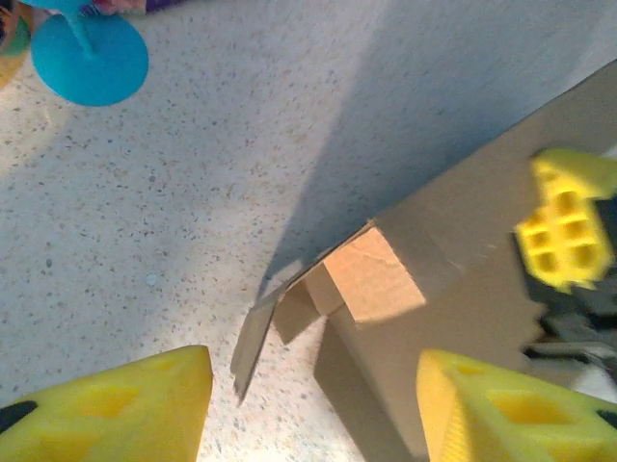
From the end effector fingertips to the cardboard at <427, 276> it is 7.0cm.
